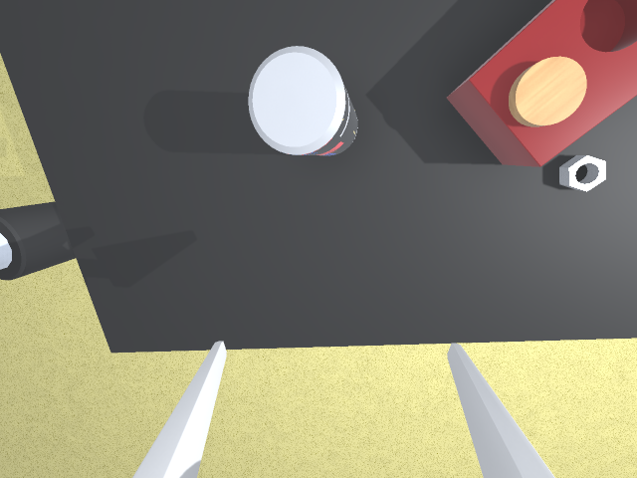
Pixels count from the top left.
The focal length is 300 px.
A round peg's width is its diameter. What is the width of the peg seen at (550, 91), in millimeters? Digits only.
39
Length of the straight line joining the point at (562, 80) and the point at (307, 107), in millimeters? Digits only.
159
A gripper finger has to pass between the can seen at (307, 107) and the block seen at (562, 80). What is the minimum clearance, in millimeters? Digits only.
78
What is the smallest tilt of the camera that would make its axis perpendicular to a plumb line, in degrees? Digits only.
72
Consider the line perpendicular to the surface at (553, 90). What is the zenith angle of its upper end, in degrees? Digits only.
0
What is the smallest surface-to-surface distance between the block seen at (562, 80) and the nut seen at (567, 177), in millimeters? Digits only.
33
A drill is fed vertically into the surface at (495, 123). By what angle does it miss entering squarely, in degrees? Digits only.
90
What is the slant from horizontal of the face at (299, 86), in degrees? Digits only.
0
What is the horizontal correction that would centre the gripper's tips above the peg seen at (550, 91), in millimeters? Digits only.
163
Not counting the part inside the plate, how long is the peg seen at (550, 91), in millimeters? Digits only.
10
